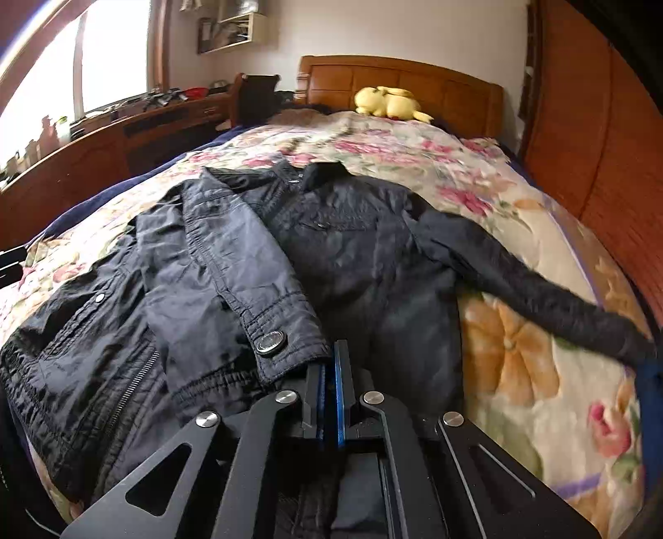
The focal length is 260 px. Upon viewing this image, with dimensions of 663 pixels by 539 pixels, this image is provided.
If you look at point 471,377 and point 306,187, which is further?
point 306,187

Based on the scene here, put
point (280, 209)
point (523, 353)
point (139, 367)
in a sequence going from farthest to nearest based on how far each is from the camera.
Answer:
point (280, 209)
point (523, 353)
point (139, 367)

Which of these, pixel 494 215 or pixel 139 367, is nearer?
pixel 139 367

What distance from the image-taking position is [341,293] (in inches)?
10.32

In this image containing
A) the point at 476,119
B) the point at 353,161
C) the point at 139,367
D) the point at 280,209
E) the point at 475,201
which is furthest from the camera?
the point at 476,119

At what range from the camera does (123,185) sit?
572 mm

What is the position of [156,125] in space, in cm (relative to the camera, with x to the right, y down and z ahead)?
(-102.1, -92.4, 103.8)

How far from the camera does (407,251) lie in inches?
12.58

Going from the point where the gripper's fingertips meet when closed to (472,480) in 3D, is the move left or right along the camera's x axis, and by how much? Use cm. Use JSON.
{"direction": "right", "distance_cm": 3.1}

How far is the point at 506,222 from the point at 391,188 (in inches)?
10.13

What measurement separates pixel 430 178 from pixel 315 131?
71.6 cm

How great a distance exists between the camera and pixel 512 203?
499mm

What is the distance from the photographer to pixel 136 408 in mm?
141

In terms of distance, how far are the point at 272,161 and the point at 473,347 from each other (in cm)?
65.3

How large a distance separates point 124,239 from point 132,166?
116.9 cm

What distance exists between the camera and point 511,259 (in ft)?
0.996

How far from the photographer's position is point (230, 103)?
41.46 inches

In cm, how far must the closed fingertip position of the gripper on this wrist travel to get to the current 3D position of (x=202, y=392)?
8.5

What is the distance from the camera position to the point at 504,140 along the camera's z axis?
1.335 meters

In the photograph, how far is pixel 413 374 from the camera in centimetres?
19.6

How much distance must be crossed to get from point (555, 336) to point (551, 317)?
0.025 metres

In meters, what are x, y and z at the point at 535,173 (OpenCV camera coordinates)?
(1.026, -0.567, 0.943)

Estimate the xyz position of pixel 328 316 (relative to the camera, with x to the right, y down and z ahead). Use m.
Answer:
(-0.004, 0.029, 0.243)

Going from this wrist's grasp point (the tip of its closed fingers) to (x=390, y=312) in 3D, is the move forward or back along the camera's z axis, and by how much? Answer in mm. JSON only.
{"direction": "forward", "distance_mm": 116}

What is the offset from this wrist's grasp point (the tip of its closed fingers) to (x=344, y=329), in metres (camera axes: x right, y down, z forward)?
(0.009, 0.003, 0.102)
